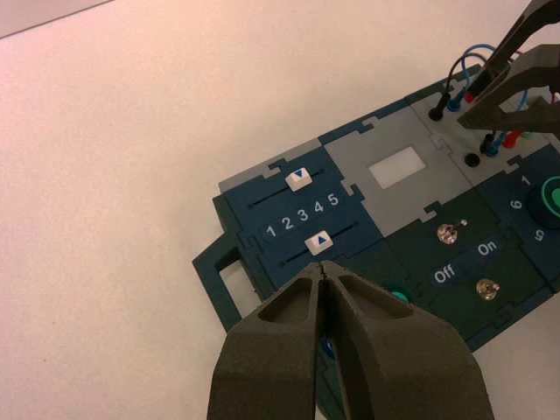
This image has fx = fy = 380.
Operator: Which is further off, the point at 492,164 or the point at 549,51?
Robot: the point at 492,164
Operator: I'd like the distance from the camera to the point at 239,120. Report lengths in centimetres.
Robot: 44.7 cm
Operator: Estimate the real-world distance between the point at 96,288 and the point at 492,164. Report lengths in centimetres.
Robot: 39.2 cm
